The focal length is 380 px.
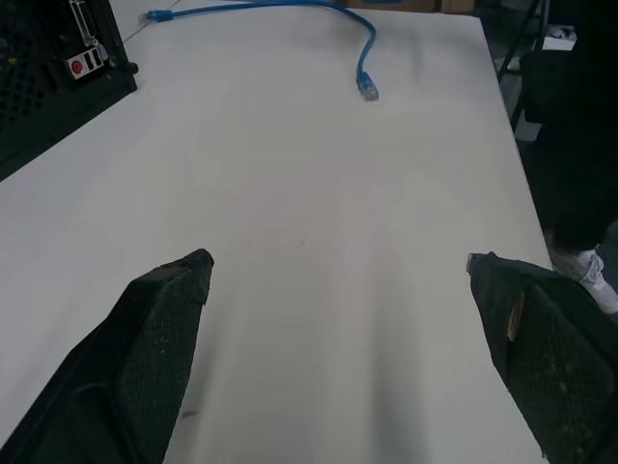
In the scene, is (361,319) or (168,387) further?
(361,319)

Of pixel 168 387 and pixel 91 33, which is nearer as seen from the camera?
pixel 168 387

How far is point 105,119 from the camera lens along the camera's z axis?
303mm

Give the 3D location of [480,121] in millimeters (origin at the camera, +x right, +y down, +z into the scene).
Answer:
(140, -93, 310)

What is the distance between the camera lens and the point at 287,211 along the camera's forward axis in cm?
23.2

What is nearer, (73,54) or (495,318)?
(495,318)

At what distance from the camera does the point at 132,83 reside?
0.33 meters

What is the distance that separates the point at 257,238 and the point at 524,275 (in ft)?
0.52

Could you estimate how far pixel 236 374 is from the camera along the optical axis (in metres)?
0.16

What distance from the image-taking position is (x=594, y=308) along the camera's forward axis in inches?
2.64

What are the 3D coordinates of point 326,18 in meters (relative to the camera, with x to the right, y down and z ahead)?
(0.021, -0.258, 0.451)

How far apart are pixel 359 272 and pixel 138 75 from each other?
0.968 feet

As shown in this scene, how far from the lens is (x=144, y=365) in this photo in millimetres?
64

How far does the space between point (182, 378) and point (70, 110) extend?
28.2 centimetres

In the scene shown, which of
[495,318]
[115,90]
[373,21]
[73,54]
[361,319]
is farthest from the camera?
[373,21]

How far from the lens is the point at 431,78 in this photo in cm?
35.3

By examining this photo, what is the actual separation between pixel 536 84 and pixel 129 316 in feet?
3.51

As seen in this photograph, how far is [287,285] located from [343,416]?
0.224ft

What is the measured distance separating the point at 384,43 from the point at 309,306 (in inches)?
13.17

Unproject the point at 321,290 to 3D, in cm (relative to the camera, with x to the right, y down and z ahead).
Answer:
(0.6, 2.8, 19.3)

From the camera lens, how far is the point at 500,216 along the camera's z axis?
23.5cm

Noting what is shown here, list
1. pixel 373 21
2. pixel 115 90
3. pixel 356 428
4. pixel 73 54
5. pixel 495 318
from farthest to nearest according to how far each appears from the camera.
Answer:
pixel 373 21
pixel 115 90
pixel 73 54
pixel 356 428
pixel 495 318

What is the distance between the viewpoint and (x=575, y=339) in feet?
0.20
